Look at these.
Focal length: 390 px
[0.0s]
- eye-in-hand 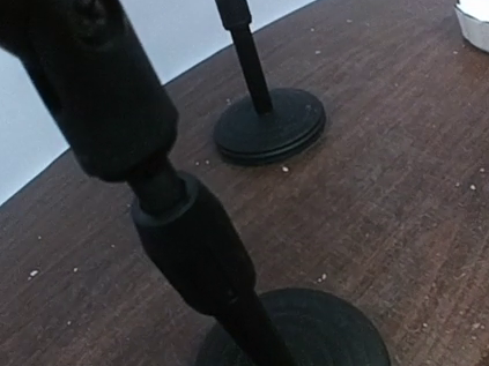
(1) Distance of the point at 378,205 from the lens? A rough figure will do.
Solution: 10 inches
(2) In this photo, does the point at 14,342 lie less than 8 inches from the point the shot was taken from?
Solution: No
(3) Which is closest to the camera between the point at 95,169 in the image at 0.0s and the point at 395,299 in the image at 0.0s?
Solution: The point at 95,169 in the image at 0.0s
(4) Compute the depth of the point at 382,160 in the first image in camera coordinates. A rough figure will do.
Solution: 12 inches
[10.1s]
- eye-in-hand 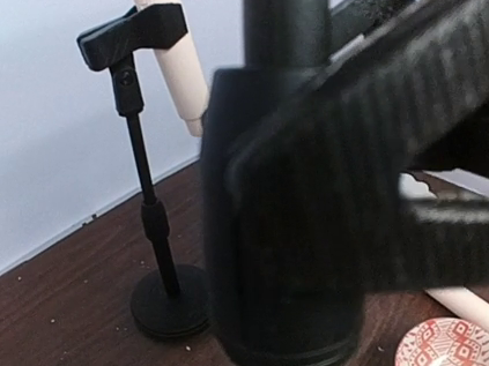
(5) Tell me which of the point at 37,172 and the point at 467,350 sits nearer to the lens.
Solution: The point at 467,350
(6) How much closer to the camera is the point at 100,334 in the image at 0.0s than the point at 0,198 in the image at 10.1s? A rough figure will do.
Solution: 9 inches
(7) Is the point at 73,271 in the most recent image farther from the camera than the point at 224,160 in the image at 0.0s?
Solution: Yes
